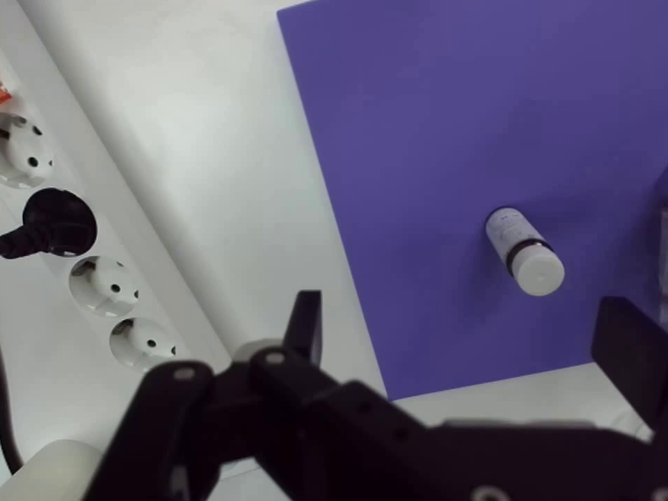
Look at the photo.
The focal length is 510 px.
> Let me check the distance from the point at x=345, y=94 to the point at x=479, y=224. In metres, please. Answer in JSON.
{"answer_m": 0.111}
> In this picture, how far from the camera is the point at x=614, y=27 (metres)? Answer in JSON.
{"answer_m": 0.262}
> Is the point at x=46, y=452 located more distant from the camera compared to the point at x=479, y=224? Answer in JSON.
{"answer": true}
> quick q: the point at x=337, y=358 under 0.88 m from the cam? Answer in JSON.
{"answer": true}
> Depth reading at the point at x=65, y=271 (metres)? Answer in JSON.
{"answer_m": 0.301}
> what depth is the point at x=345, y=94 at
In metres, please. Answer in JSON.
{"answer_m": 0.286}
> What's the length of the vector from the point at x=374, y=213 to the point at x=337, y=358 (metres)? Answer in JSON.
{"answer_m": 0.109}
